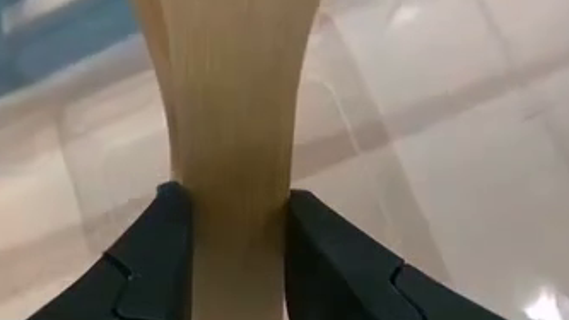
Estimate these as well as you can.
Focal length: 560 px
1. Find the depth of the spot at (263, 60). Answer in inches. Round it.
Maybe 3 inches.
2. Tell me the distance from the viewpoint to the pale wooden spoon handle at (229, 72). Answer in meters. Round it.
Close to 0.09 meters.
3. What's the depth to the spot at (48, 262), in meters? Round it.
Somewhere near 0.24 meters.
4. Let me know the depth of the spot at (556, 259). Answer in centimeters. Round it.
Its depth is about 23 centimeters.
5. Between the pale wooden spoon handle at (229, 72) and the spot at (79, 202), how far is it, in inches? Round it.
Roughly 7 inches in a straight line.
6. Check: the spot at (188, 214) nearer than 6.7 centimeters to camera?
no
